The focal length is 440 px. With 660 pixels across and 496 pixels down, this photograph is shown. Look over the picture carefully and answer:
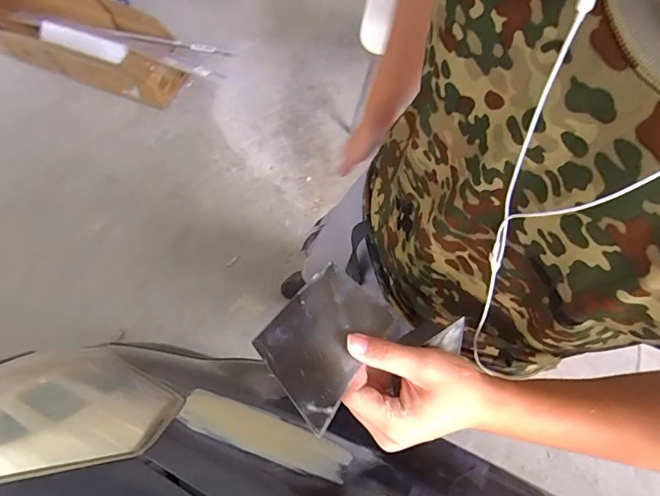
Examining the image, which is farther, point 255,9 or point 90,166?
point 255,9

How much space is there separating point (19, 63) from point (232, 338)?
146.2 cm

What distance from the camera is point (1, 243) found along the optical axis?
5.150 feet

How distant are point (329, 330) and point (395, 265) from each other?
18.3cm

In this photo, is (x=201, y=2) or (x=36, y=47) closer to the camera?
(x=36, y=47)

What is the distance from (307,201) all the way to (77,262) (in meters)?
0.763

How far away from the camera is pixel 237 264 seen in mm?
1465

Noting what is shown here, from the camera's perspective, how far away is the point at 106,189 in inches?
60.49

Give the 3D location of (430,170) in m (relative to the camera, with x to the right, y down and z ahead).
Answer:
(0.083, -0.065, 0.368)

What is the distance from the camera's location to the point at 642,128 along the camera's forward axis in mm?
204

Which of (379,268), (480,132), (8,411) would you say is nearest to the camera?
(480,132)

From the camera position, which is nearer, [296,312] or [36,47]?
[296,312]

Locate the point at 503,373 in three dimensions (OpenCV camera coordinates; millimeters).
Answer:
(211, 153, 538)

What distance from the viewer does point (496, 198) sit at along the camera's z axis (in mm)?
302

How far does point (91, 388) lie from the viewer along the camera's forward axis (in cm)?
47.5

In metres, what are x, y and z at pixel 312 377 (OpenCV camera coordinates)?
(-0.012, 0.090, 0.309)

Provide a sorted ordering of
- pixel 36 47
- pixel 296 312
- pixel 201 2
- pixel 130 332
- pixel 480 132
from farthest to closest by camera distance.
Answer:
1. pixel 201 2
2. pixel 36 47
3. pixel 130 332
4. pixel 296 312
5. pixel 480 132

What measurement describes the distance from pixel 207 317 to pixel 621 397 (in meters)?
1.202

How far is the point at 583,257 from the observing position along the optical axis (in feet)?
0.857

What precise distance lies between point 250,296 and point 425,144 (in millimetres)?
1147

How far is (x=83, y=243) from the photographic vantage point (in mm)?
1411

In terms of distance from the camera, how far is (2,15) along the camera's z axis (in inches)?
68.12

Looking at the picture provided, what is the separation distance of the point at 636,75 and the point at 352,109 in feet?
4.814
